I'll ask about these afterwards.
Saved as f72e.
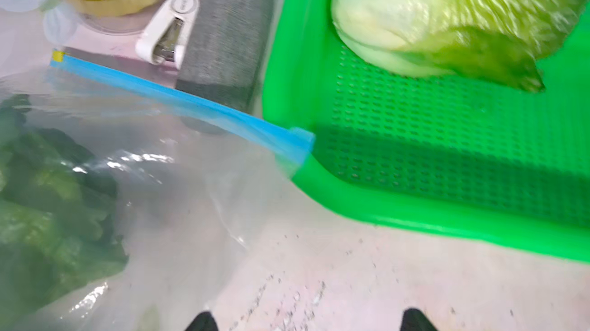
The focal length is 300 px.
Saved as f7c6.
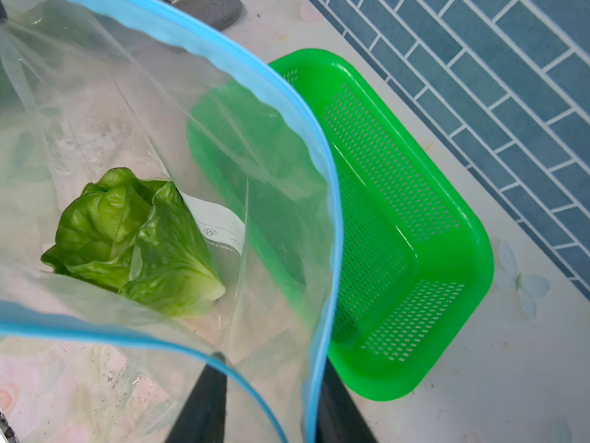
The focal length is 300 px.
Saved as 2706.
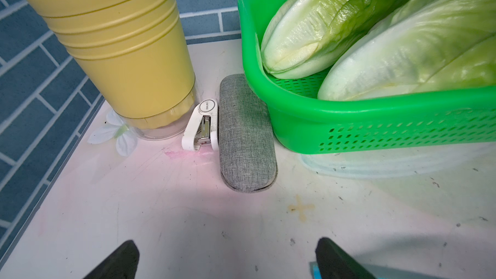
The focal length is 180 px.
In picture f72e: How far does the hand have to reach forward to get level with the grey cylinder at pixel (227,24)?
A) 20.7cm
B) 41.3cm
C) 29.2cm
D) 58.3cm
A

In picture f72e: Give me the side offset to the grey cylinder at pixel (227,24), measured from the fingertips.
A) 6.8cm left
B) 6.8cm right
A

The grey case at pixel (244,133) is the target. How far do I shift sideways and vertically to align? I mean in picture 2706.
1.8cm right, 0.4cm up

